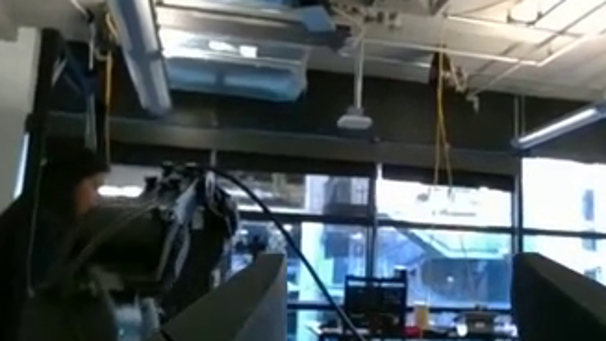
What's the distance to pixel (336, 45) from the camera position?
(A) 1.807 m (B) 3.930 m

B

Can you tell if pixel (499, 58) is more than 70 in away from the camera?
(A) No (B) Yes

B

